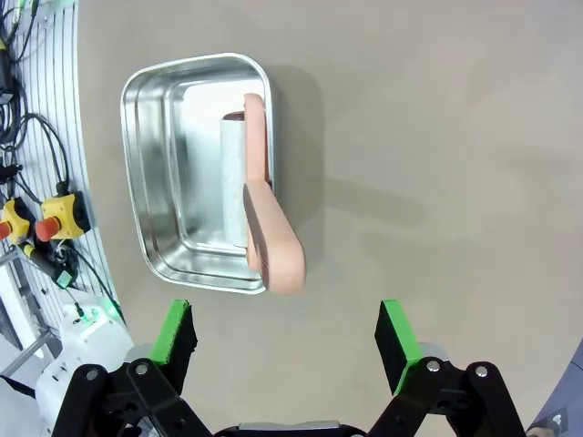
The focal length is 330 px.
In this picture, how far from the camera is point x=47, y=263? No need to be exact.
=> approximately 561 mm
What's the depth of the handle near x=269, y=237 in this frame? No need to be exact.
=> approximately 135 mm
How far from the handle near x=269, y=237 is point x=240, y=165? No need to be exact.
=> approximately 115 mm
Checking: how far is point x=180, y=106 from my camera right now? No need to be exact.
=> approximately 277 mm
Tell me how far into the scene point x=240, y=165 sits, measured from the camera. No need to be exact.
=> approximately 236 mm
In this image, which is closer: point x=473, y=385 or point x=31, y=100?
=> point x=473, y=385
